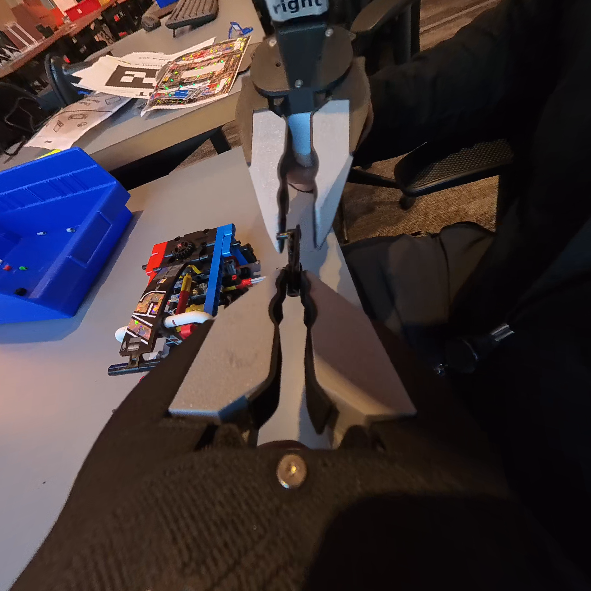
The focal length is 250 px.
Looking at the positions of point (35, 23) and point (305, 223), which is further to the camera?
point (35, 23)

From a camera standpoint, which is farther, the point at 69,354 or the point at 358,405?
the point at 69,354

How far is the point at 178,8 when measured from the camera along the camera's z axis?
2.647ft

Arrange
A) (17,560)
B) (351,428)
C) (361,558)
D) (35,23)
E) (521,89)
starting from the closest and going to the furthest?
1. (361,558)
2. (351,428)
3. (17,560)
4. (521,89)
5. (35,23)

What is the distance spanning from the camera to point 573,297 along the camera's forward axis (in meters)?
0.14

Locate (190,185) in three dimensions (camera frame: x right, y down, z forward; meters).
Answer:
(-0.169, -0.176, 0.402)

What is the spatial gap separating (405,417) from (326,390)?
0.067 feet

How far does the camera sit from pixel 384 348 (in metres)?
0.08

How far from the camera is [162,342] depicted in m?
0.25

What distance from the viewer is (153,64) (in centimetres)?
56.4

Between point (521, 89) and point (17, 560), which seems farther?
point (521, 89)

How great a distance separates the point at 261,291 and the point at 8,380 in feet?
1.19

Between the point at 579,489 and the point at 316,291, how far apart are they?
18.2cm

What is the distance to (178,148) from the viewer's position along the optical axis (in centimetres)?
44.0

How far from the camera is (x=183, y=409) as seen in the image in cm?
6.5

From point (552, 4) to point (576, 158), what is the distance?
18.7 cm

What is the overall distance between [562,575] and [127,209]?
0.57 m

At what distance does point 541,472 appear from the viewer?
0.513 ft

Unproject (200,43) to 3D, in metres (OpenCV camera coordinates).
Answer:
(-0.232, -0.609, 0.608)

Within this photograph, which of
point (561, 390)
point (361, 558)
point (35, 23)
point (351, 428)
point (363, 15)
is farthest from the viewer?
point (35, 23)

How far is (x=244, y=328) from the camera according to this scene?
0.09 metres

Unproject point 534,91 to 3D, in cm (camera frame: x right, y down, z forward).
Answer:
(23.5, -20.1, 24.9)

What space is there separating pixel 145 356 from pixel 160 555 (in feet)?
0.79
